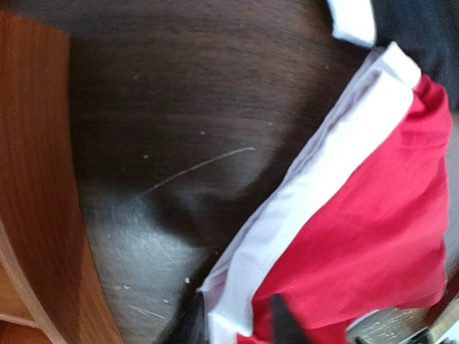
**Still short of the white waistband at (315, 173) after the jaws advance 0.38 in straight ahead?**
Yes.

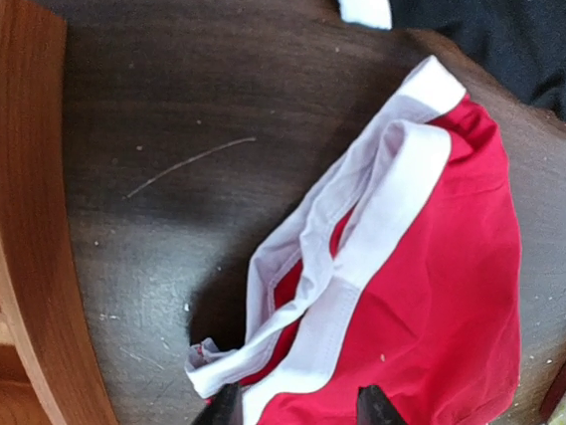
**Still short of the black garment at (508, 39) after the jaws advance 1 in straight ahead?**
Yes.

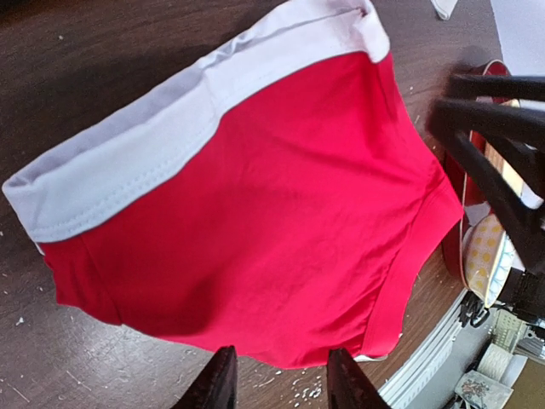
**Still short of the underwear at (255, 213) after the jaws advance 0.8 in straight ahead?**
Yes.

